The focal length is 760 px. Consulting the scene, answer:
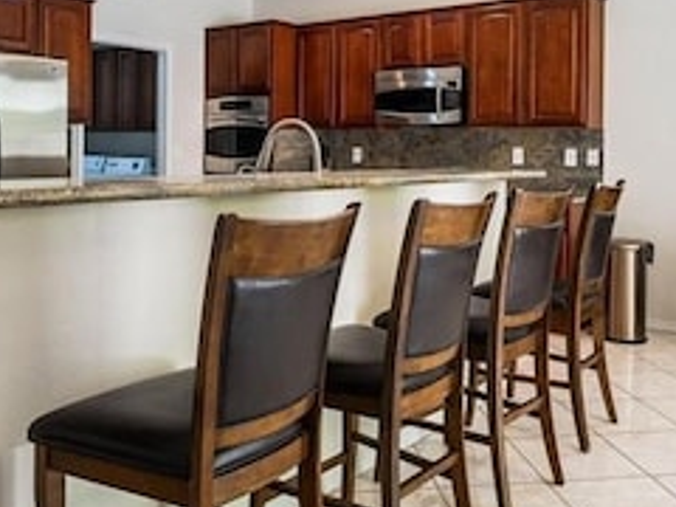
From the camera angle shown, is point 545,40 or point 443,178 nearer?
point 443,178

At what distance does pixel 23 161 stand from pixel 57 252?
319 centimetres

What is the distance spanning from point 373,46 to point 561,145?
66.9 inches

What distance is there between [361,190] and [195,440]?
1.41 metres

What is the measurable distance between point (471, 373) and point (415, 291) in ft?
3.23

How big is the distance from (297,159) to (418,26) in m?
1.56

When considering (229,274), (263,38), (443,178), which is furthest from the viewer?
(263,38)

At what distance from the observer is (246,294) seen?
4.71ft

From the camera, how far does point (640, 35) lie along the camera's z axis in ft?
16.5

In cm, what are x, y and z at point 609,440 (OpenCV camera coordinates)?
(112, 75, 322)

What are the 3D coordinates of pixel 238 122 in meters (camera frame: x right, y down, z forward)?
(-0.87, -1.16, 6.50)

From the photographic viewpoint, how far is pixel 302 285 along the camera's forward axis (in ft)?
5.01

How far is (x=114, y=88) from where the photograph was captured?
6975 millimetres

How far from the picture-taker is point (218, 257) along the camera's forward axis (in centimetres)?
138

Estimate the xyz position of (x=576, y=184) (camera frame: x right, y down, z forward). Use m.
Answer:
(1.71, -0.52, 5.41)

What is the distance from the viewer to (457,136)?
594 cm

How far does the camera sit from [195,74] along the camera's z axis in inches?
260

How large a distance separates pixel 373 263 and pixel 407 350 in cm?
95

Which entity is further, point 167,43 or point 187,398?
point 167,43

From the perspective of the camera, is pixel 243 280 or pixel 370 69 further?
pixel 370 69

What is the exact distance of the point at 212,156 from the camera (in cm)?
668

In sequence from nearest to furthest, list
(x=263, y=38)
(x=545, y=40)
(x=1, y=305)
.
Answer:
(x=1, y=305) < (x=545, y=40) < (x=263, y=38)

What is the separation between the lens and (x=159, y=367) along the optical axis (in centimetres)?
207
